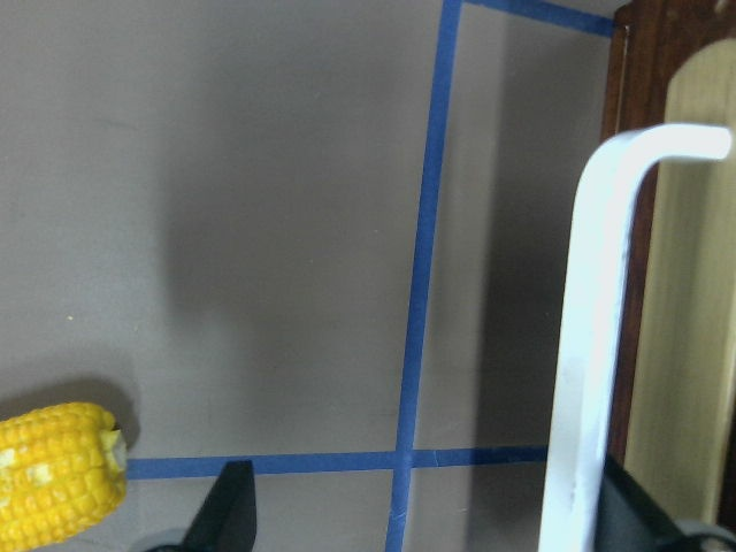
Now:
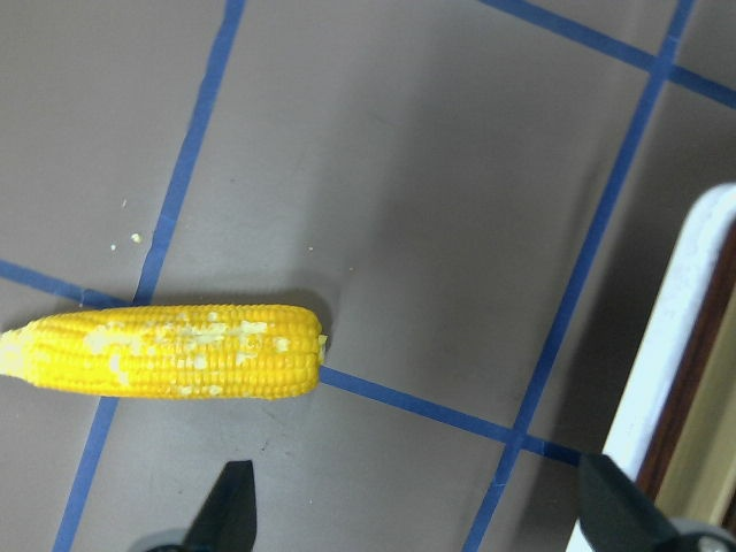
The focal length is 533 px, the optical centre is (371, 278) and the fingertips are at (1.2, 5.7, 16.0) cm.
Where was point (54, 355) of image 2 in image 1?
out of view
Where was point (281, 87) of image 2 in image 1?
out of view
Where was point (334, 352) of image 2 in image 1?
[148, 438]
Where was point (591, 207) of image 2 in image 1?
[415, 173]
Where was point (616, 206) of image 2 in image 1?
[444, 165]
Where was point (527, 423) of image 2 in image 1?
[411, 438]
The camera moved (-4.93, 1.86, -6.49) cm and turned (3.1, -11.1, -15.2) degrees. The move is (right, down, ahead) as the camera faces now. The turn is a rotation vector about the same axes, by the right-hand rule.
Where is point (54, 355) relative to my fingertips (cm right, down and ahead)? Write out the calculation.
In image 1: out of view, so can't triangulate
Estimated depth ≈ 26.9 cm
Right of the camera = (x - centre x) × depth / focal length = (54 - 371) × 26.9 / 533 = -16.0 cm
Down from the camera = (y - centre y) × depth / focal length = (355 - 278) × 26.9 / 533 = 3.9 cm
Offset = (right, down, depth) - fingertips = (-16.0, 3.9, 26.9) - (1.2, 5.7, 16.0) = (-17.2, -1.8, 10.9) cm
Is that point where the fingertips would close? no
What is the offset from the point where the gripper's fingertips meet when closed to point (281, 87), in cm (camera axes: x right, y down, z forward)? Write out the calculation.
In image 1: out of view, so can't triangulate
Estimated depth ≈ 30.0 cm
Right of the camera = (x - centre x) × depth / focal length = (281 - 371) × 30.0 / 533 = -5.1 cm
Down from the camera = (y - centre y) × depth / focal length = (87 - 278) × 30.0 / 533 = -10.8 cm
Offset = (right, down, depth) - fingertips = (-5.1, -10.8, 30.0) - (1.2, 5.7, 16.0) = (-6.3, -16.5, 14.0) cm
Is that point where the fingertips would close? no
